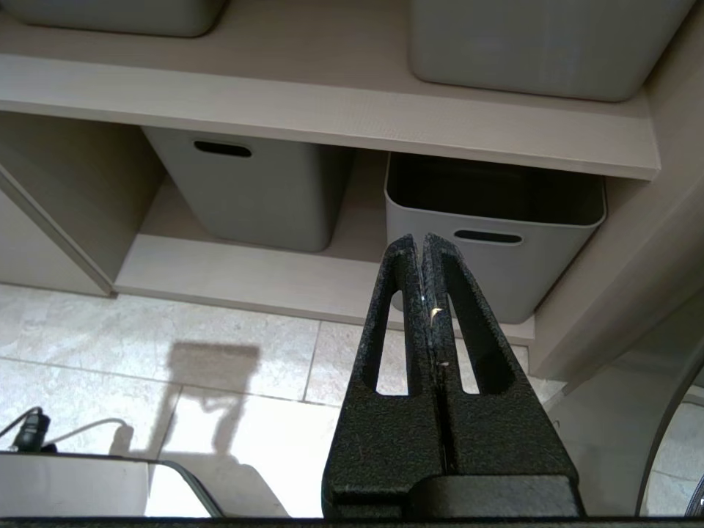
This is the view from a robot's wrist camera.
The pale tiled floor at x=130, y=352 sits 32.4 inches from the camera.
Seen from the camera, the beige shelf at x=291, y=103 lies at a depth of 18.9 inches.
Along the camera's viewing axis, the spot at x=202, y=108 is 19.0 inches out.
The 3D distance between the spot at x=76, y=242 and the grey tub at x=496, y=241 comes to 24.1 inches.
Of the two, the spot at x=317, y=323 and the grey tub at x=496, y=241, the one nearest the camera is the grey tub at x=496, y=241.
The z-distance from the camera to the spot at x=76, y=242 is 29.2 inches.
